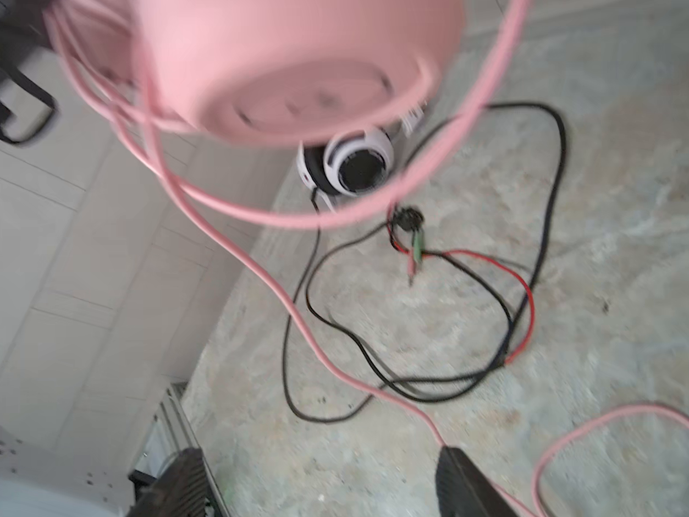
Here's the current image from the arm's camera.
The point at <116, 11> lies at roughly 18.2 cm from the camera.
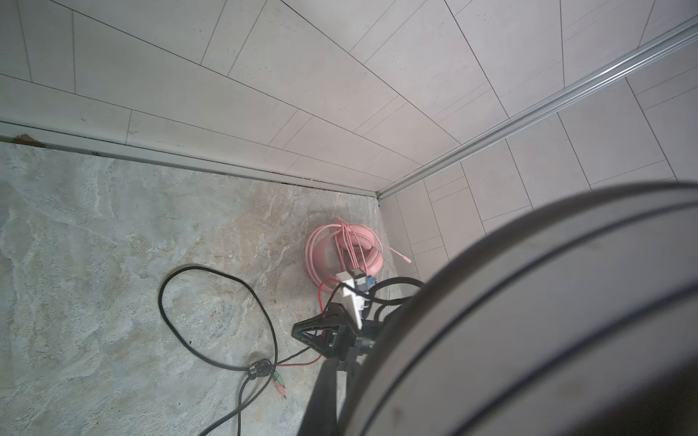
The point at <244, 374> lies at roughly 44.4 cm from the camera.
